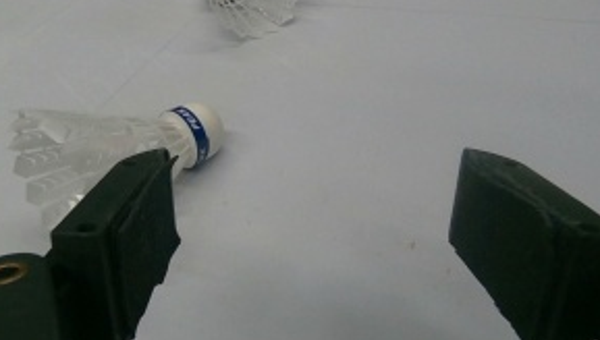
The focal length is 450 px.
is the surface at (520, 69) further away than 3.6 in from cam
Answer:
yep
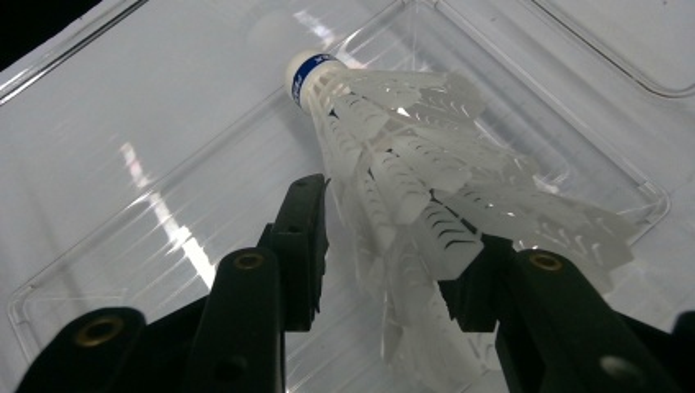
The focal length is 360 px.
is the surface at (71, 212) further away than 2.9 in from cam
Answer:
yep
